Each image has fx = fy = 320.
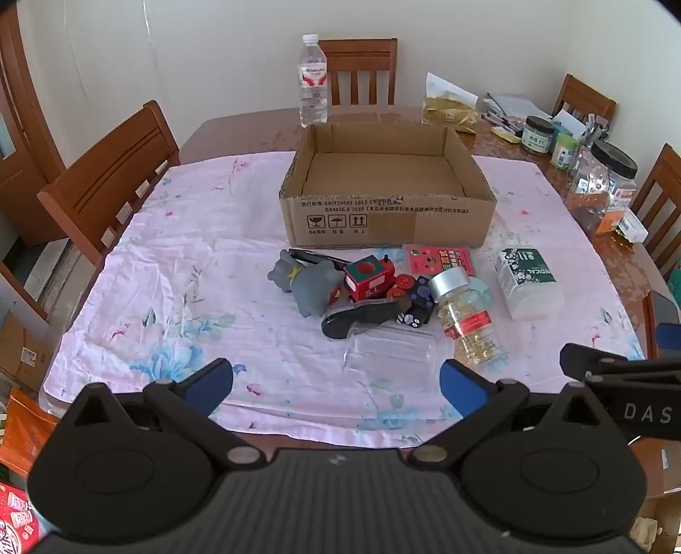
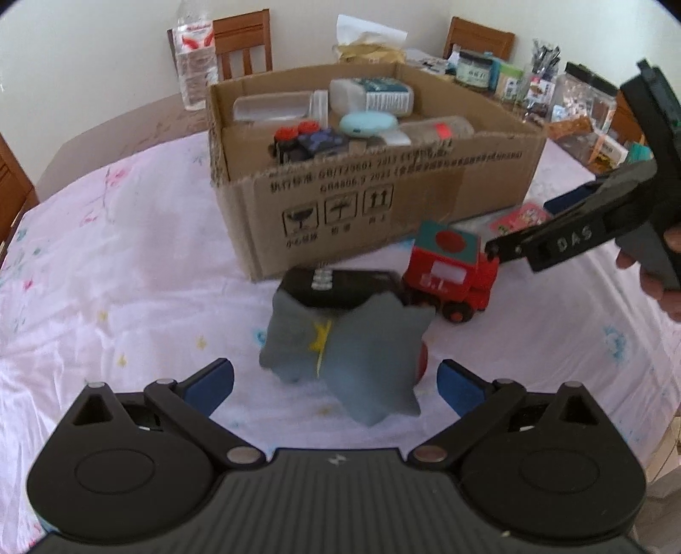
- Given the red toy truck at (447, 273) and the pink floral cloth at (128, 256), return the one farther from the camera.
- For the red toy truck at (447, 273) versus the pink floral cloth at (128, 256), the deeper object is the pink floral cloth.
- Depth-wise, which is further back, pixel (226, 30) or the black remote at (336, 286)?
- Of pixel (226, 30) and the black remote at (336, 286), the one with the larger depth is pixel (226, 30).
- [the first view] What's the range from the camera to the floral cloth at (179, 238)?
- The depth of the floral cloth at (179, 238) is 41.4 cm.
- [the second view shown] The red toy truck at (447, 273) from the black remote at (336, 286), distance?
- The 3D distance between the red toy truck at (447, 273) and the black remote at (336, 286) comes to 5.7 cm.
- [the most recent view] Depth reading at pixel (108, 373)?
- The depth of pixel (108, 373) is 15.0 cm.
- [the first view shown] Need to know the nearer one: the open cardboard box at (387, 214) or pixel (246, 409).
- Of the open cardboard box at (387, 214) and pixel (246, 409), nearest the camera position is pixel (246, 409).
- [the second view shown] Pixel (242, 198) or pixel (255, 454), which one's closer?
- Depth-wise, of pixel (255, 454) and pixel (242, 198), the nearer is pixel (255, 454).
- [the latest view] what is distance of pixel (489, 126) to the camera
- From where the picture was taken, pixel (489, 126) is about 25.1 cm away.
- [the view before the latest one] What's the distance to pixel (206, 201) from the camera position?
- Pixel (206, 201) lies at roughly 46.9 cm from the camera.
